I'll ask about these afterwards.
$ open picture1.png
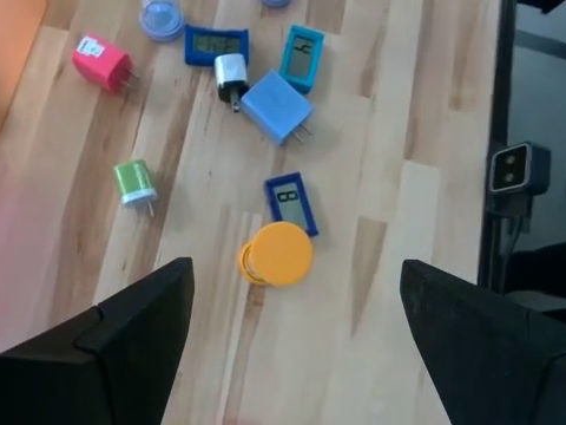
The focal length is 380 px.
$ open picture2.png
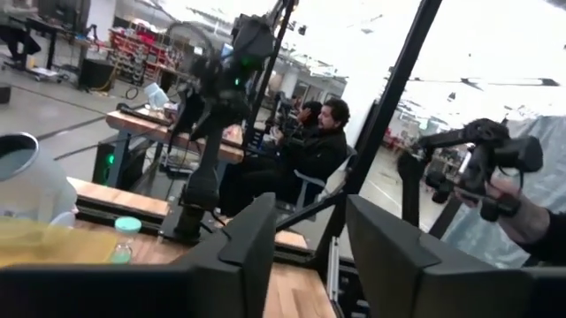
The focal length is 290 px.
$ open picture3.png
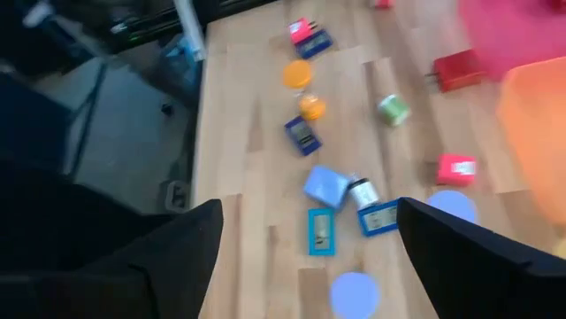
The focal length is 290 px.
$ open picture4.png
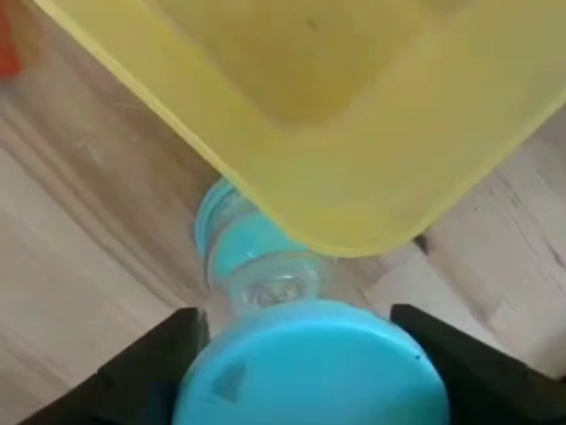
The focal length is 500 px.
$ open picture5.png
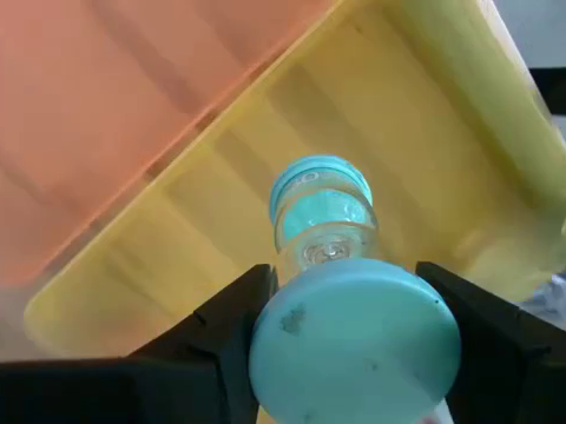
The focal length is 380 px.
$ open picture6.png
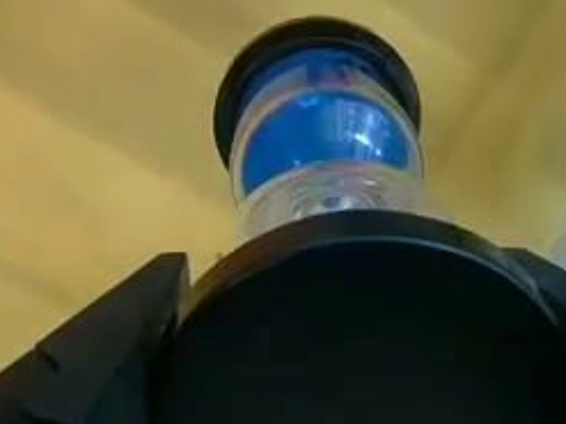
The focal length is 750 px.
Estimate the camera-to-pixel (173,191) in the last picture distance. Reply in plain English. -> Approximately 9.8 inches.
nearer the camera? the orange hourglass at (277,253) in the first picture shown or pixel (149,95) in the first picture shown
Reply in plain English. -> The orange hourglass at (277,253) in the first picture shown.
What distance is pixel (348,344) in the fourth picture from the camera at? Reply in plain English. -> Roughly 2.7 inches.
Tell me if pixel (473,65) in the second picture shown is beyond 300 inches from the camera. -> no
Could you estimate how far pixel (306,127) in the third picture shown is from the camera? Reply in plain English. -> 18.2 inches, roughly.
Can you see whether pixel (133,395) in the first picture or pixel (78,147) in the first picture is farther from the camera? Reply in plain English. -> The farther one is pixel (78,147) in the first picture.
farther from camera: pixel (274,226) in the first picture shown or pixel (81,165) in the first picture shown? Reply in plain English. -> I'd go with pixel (81,165) in the first picture shown.
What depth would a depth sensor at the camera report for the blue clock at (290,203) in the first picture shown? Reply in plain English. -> Looks like 14.2 inches.
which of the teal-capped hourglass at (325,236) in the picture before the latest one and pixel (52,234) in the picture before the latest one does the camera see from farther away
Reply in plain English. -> Pixel (52,234) in the picture before the latest one, by depth.
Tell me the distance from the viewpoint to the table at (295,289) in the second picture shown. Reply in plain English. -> Roughly 26.4 inches.
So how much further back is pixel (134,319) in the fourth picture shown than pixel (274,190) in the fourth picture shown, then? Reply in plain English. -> Pixel (134,319) in the fourth picture shown is farther by 2.6 inches.
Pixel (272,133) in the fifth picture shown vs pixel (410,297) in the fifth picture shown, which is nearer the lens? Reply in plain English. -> Going with pixel (410,297) in the fifth picture shown.
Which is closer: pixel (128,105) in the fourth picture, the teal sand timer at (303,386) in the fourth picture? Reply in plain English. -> That would be the teal sand timer at (303,386) in the fourth picture.
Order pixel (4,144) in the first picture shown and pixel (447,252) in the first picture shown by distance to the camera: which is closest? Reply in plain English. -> Pixel (4,144) in the first picture shown, by the look of it.
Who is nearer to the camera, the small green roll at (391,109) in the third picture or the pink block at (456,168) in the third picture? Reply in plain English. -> The pink block is nearer the lens.
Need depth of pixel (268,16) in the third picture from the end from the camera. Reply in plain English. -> 5.7 inches from the camera.
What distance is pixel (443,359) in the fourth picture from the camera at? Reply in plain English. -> Somewhere near 3.2 inches.
